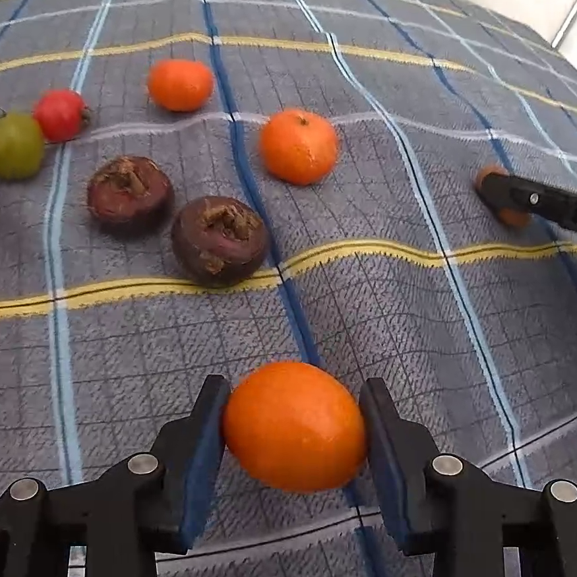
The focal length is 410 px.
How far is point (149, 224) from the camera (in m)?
0.170
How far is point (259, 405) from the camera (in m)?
0.096
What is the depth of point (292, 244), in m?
0.183
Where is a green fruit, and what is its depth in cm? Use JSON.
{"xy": [11, 143], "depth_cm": 15.7}
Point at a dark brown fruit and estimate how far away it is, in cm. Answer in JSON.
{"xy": [219, 238], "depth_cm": 15.8}
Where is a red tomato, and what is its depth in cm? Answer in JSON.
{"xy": [62, 113], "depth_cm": 18.2}
